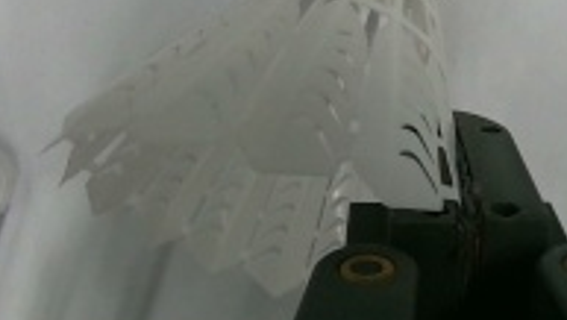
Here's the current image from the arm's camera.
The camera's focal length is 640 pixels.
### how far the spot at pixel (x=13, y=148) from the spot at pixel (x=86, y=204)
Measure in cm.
Looks like 2.2 cm.

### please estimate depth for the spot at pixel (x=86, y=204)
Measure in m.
0.161 m, roughly.

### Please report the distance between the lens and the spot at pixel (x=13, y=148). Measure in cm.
16.2 cm, roughly.

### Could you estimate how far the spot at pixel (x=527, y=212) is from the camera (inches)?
Approximately 3.2 in.

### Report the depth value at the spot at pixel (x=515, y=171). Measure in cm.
9.2 cm from the camera.

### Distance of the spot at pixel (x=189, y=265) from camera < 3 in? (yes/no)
No.

